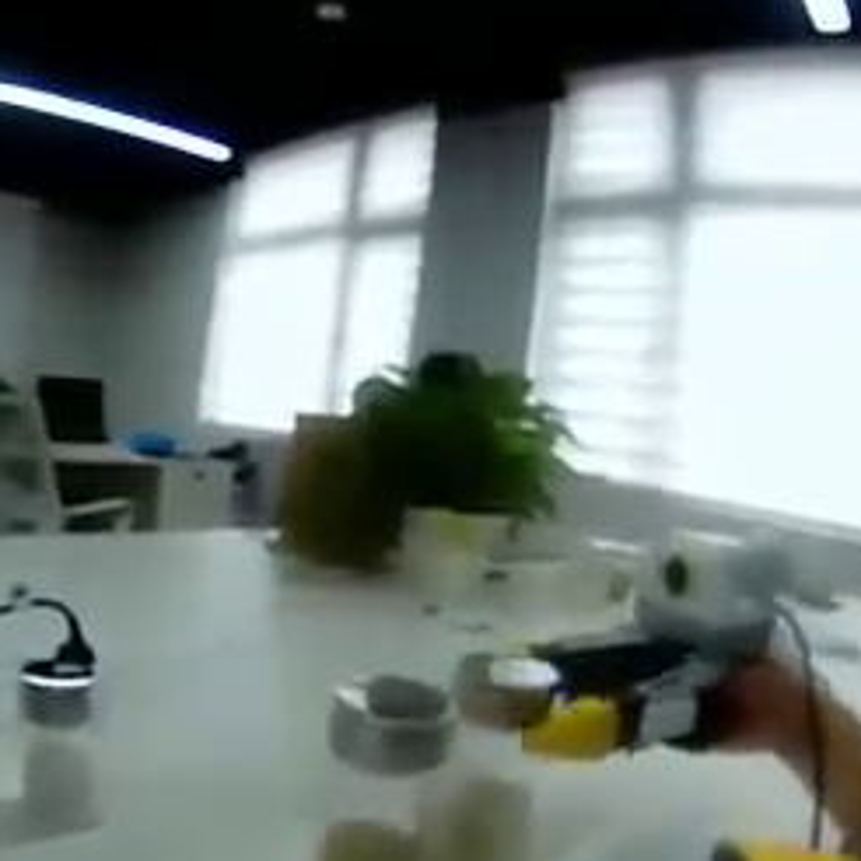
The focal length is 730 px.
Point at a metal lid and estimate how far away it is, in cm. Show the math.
Position in the image: (390, 722)
Opposite edges: (330, 726), (453, 726)
Apparent size = 453 - 330 = 123 px
Physical size ≈ 5.1 cm
Distance from the camera = focal length * physical size / apparent size = 730 * 5.1 / 123 = 30.3 cm
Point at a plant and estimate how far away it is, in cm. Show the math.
Position in the image: (460, 439)
Opposite edges: (357, 427), (567, 440)
Apparent size = sqrt((567 - 357)^2 + (440 - 427)^2) = 210 px
Physical size ≈ 33.2 cm
Distance from the camera = focal length * physical size / apparent size = 730 * 33.2 / 210 = 115.4 cm
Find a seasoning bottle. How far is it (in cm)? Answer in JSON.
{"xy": [57, 687], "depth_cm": 35.7}
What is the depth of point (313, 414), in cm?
130.4
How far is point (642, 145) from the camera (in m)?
2.414
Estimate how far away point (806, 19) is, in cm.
180.1
